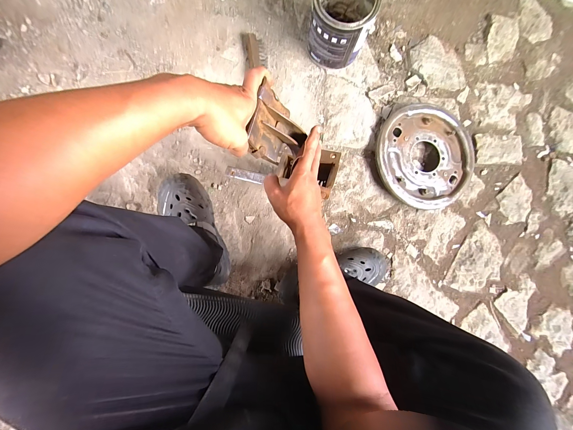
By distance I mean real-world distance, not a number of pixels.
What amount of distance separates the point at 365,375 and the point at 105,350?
26.0cm

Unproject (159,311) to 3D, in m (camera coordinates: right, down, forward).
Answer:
(-0.126, 0.096, 0.246)

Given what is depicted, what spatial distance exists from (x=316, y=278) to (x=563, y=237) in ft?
3.145

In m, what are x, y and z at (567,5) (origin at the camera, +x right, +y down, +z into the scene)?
(0.956, -0.715, 0.839)

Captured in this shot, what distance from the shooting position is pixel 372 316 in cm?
40.3

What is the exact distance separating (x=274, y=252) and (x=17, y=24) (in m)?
0.817

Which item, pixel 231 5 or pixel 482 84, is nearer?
pixel 231 5

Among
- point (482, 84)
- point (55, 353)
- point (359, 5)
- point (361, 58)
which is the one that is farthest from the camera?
point (482, 84)

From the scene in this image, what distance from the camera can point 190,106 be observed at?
0.225 metres

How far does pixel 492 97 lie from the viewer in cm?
77.1

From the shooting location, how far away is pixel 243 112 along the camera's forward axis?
0.278 m

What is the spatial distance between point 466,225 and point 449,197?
0.127 meters

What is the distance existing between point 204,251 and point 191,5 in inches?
25.04

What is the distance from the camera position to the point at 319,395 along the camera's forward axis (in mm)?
293

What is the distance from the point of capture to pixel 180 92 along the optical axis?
0.217 m

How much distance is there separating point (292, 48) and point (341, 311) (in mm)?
690

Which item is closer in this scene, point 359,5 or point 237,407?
point 237,407

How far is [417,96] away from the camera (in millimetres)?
747

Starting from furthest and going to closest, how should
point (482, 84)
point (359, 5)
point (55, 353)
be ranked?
point (482, 84), point (359, 5), point (55, 353)

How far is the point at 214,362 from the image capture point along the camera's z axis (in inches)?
11.40

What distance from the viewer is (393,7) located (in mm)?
743

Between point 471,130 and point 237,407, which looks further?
point 471,130

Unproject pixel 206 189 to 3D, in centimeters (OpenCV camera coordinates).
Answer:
(-20.5, -6.7, 63.4)
